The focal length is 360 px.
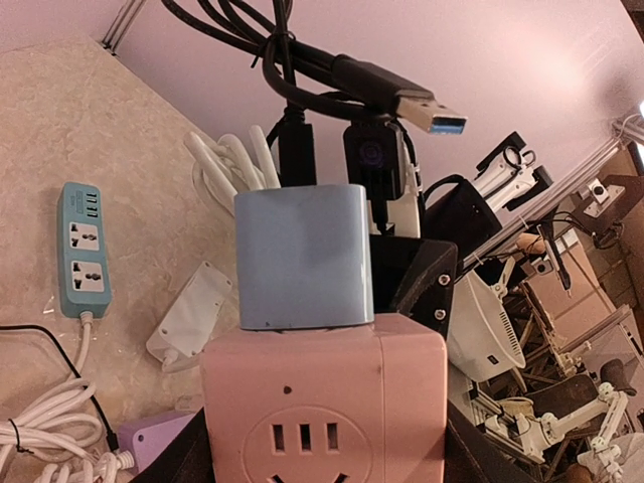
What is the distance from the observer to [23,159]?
326mm

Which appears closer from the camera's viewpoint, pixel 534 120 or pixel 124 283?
pixel 124 283

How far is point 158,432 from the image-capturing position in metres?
0.235

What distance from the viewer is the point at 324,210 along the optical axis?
0.096 m

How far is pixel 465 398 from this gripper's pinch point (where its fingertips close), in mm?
855

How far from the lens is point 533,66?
2.008 feet

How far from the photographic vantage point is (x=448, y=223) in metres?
0.308

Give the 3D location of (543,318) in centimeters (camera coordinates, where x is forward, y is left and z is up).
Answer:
(341.0, -248.0, -85.9)

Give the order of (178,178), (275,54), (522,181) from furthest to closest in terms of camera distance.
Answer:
(178,178) → (522,181) → (275,54)

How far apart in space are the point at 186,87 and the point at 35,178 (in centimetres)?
47.6

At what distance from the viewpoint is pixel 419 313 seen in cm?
22.7

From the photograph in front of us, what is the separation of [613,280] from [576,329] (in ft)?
3.901

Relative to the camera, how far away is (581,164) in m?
0.704

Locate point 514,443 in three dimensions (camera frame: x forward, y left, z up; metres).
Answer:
(0.820, -0.560, -0.588)

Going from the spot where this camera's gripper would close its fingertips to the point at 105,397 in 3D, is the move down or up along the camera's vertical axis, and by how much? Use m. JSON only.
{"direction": "down", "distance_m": 0.095}

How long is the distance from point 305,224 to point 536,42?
0.792 metres

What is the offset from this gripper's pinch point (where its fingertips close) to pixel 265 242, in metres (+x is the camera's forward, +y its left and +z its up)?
(0.001, 0.017, 0.051)

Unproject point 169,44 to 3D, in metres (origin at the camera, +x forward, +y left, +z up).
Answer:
(0.667, 0.346, 0.445)

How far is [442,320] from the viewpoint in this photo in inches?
8.80

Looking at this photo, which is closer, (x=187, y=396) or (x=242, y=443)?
(x=242, y=443)

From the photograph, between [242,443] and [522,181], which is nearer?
[242,443]

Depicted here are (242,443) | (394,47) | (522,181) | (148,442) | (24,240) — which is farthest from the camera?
(394,47)

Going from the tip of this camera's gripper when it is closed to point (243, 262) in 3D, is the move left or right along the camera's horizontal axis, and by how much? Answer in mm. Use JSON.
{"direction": "left", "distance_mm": 23}

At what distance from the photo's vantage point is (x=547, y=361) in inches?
125.31

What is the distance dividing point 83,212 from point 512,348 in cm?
106.7

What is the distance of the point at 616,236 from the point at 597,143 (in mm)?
263

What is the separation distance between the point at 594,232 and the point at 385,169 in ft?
2.340
